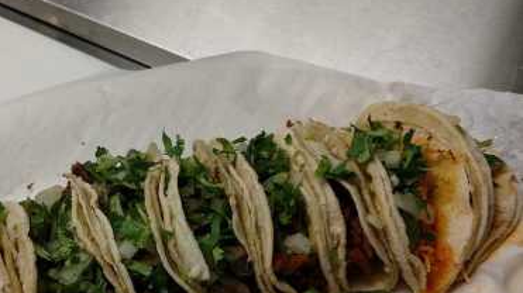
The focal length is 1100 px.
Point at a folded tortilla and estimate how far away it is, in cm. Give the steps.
Pixel: (441, 195)
Edges: (420, 106), (447, 290)
Size in pixels = sqrt((447 - 420)**2 + (290 - 106)**2) = 186 px
Physical size ~ 8.5 cm
Depth = focal length * physical size / size in pixels = 1100 * 8.5 / 186 = 50.3 cm
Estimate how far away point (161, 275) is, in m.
0.483
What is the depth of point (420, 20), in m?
0.628
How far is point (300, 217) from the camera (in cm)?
50.3
